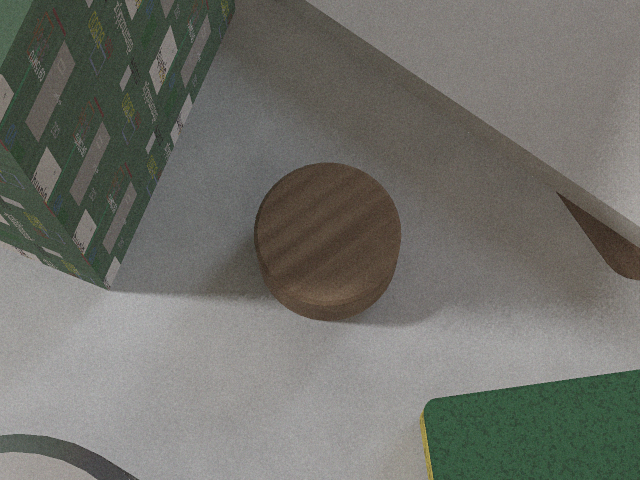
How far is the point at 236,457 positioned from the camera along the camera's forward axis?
16.33 inches

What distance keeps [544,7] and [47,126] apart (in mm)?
175

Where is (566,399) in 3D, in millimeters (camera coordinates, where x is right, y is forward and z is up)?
(65, 394, -42)

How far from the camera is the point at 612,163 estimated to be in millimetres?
417

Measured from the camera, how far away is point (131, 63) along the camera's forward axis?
1.163ft

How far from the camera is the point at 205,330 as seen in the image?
1.389 feet

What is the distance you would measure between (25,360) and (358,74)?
0.128m

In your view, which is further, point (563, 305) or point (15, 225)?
point (563, 305)

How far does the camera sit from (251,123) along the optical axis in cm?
43.8

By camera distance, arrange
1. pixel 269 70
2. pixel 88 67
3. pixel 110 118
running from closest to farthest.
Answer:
pixel 88 67 < pixel 110 118 < pixel 269 70

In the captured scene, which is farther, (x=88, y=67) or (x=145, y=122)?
(x=145, y=122)

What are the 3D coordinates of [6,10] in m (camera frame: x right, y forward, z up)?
(-0.058, 0.274, 0.042)

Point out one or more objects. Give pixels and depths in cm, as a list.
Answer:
- cylinder (327,241): 40.4 cm

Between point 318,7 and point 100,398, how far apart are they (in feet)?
0.420

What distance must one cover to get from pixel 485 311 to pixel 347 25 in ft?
0.299

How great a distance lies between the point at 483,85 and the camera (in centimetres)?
42.2

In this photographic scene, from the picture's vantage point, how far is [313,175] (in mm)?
408

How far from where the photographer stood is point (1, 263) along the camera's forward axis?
0.428m
